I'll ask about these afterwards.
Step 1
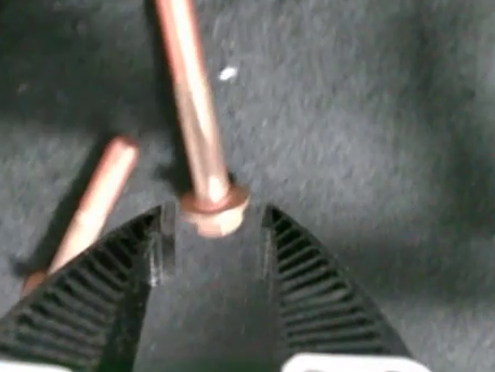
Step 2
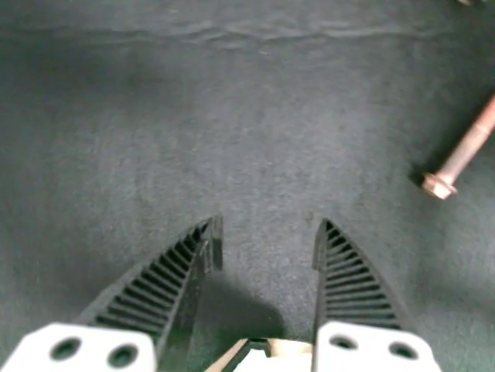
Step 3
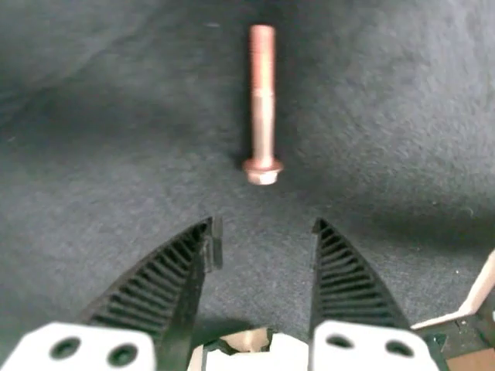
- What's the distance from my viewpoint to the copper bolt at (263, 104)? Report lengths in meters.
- 0.159 metres
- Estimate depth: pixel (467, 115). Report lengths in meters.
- 0.167 metres
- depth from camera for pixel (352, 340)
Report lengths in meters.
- 0.074 metres
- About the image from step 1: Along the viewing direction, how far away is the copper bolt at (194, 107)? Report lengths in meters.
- 0.125 metres
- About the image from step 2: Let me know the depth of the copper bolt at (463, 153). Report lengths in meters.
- 0.202 metres
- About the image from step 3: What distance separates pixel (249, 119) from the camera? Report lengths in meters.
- 0.171 metres
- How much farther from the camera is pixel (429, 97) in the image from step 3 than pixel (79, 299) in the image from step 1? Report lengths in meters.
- 0.070 metres
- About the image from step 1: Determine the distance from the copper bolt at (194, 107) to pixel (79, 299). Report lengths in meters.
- 0.055 metres
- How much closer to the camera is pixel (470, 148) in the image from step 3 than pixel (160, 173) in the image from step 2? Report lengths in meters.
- 0.046 metres
